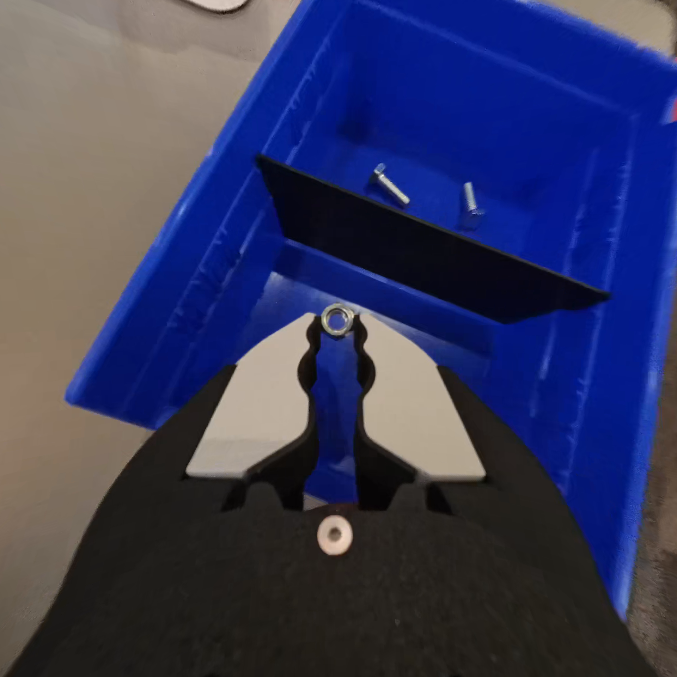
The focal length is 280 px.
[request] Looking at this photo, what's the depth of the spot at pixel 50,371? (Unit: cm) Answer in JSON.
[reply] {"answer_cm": 19.6}
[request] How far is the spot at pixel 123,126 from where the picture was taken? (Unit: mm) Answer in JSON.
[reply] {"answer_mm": 235}
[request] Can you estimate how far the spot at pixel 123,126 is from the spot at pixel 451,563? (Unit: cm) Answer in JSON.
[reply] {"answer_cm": 34.5}
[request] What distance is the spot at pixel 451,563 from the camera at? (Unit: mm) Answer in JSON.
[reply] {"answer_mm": 46}
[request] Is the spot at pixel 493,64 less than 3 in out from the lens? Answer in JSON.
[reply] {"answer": false}
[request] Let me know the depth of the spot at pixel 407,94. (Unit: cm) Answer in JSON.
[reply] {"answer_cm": 21.9}
